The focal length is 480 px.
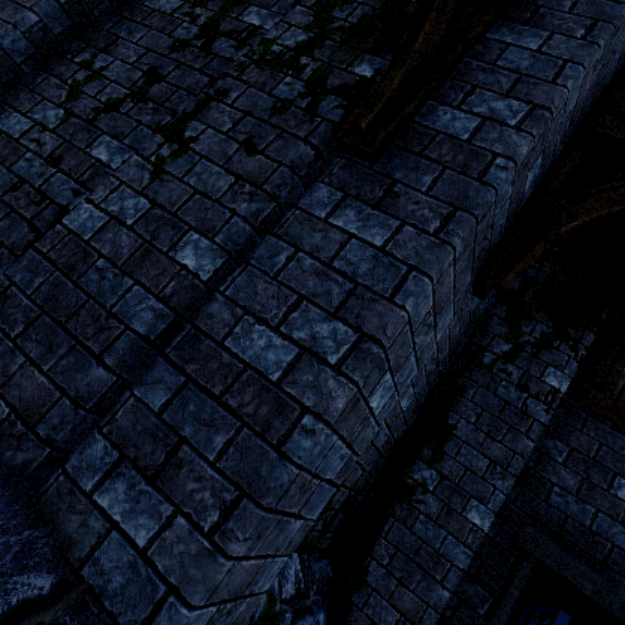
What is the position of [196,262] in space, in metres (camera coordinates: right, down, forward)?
(-0.54, -0.25, 2.36)

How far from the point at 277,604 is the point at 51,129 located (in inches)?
141

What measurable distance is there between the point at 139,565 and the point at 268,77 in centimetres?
254

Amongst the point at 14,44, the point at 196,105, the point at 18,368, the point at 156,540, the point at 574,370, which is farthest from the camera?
the point at 574,370

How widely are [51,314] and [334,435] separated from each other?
148cm

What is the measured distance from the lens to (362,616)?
4167mm

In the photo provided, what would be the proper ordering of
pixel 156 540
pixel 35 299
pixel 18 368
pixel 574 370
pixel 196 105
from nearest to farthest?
pixel 156 540
pixel 18 368
pixel 35 299
pixel 196 105
pixel 574 370

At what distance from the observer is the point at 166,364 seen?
7.09ft

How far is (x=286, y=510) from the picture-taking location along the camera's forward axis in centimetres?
201

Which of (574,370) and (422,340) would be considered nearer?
(422,340)

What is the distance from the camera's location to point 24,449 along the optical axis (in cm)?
216

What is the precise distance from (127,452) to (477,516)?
132 inches

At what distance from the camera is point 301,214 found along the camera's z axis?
2331 millimetres

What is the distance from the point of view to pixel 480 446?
4450 millimetres

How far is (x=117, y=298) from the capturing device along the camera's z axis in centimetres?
239

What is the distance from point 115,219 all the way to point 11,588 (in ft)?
5.38

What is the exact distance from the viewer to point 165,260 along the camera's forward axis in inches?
95.0

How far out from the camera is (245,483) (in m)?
1.85

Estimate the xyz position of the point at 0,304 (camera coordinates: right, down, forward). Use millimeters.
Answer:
(-1512, -51, 2551)

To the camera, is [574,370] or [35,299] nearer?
[35,299]

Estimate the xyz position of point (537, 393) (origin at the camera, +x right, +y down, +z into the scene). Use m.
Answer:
(2.21, 0.79, 4.50)

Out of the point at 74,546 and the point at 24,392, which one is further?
the point at 24,392

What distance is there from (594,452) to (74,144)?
5.12 metres
